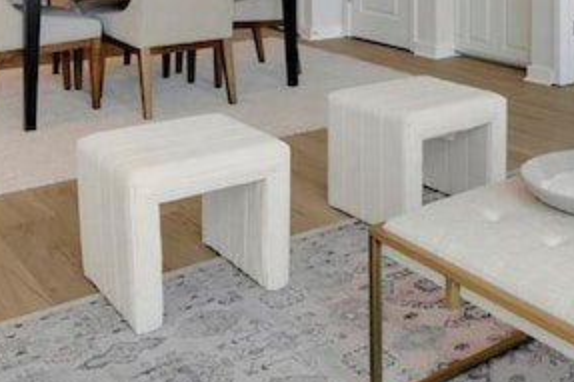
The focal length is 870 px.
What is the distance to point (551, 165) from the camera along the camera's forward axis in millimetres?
1995

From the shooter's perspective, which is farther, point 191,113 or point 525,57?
point 525,57

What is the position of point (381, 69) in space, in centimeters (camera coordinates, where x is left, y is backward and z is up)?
(-58, -546, 76)

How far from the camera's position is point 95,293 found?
235 cm

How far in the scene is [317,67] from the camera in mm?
5421

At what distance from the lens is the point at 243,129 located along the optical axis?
2453 mm

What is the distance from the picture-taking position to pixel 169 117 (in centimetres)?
415

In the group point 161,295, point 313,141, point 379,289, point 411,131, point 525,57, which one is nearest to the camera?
point 379,289

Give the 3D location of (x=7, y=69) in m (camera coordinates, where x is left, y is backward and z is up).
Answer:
(1.77, -5.31, 0.77)

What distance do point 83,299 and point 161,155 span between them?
0.46 meters

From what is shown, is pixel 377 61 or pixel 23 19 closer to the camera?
pixel 23 19

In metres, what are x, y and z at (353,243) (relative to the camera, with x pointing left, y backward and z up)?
(-0.20, -2.72, -0.16)

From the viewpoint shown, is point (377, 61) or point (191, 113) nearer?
point (191, 113)

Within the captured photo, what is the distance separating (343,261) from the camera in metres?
2.59

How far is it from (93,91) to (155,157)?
2241mm

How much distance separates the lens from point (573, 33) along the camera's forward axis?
16.5 feet

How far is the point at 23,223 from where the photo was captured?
9.31 feet

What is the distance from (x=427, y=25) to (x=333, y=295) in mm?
3917

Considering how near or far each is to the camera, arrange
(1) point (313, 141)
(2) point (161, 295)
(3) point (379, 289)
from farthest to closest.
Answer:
(1) point (313, 141)
(2) point (161, 295)
(3) point (379, 289)

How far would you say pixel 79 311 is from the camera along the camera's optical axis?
2.23m

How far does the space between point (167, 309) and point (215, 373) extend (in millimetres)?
353

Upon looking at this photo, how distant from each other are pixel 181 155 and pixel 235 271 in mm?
462

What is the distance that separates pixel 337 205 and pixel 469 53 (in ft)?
10.8
